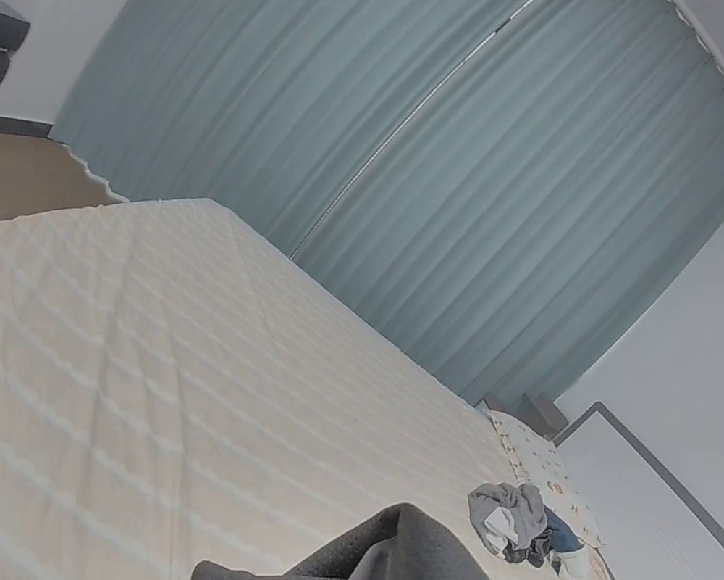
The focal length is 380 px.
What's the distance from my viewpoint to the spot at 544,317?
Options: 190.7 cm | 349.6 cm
190.7 cm
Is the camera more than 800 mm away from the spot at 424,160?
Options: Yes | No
Yes
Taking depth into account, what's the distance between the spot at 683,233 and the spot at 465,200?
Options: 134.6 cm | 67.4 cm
134.6 cm
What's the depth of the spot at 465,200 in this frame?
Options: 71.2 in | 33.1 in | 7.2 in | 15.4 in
71.2 in
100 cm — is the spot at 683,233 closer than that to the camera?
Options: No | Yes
No
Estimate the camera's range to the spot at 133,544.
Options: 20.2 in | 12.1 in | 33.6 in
12.1 in
